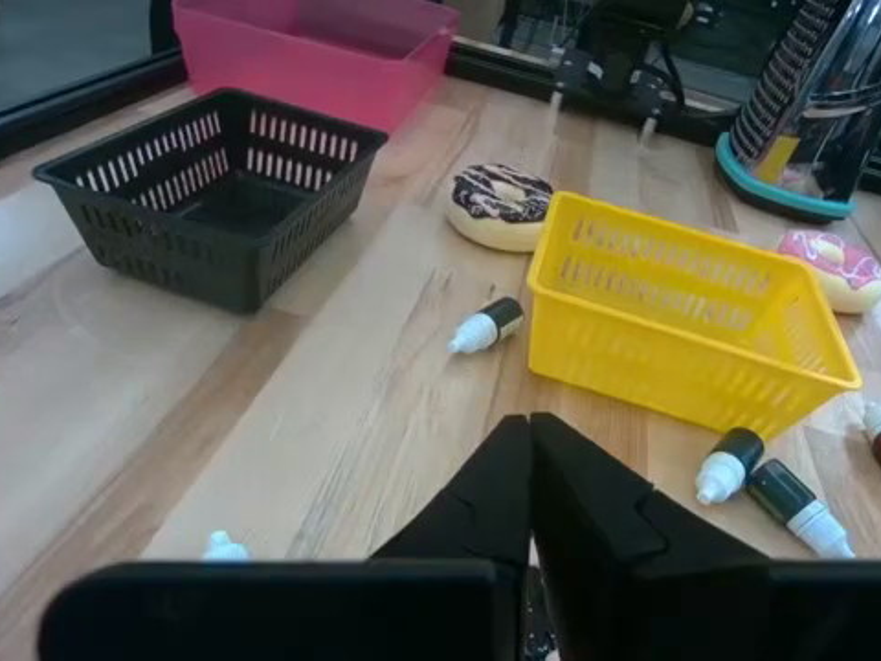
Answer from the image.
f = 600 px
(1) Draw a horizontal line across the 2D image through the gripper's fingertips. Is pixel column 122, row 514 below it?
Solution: yes
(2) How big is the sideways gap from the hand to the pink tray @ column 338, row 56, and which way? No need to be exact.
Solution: 5 inches to the left
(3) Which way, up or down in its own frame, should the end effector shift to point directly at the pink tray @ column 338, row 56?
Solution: up
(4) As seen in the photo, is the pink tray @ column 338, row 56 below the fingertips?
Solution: no
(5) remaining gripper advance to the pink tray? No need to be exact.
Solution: 16 inches
